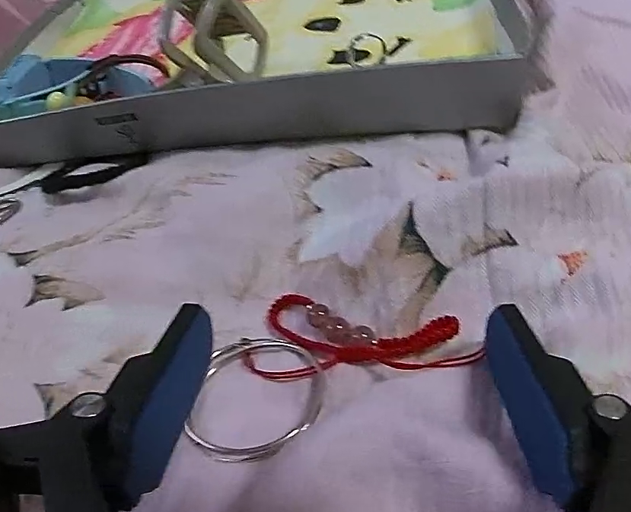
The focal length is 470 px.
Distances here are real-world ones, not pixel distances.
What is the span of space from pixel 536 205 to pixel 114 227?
159mm

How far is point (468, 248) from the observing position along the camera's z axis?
0.143 meters

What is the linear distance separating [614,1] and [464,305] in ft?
0.870

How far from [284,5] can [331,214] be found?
19.9 cm

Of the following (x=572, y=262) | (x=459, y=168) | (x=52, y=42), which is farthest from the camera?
(x=52, y=42)

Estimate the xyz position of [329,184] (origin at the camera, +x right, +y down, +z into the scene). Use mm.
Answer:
(5, -27, 174)

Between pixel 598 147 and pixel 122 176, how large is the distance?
20.7 cm

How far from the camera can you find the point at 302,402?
0.424 feet

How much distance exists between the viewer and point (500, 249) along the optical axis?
0.142 metres

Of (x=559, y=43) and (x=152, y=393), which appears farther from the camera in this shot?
(x=559, y=43)

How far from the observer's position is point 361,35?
0.811 feet

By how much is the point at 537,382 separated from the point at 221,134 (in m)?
0.163

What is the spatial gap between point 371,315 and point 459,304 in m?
0.027

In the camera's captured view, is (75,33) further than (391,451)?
Yes

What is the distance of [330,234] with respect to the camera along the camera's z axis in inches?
6.31

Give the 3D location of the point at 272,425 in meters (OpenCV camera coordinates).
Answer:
(-0.012, 0.049, 0.127)

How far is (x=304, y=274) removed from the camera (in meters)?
0.154

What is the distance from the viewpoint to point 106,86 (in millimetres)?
233

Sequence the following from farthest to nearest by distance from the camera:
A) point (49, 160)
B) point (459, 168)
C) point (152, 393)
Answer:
point (49, 160)
point (459, 168)
point (152, 393)

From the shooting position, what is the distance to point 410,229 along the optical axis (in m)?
0.144

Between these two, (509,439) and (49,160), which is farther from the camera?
(49,160)

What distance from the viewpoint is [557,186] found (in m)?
0.139

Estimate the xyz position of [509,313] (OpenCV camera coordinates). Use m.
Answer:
(0.045, 0.014, 0.104)
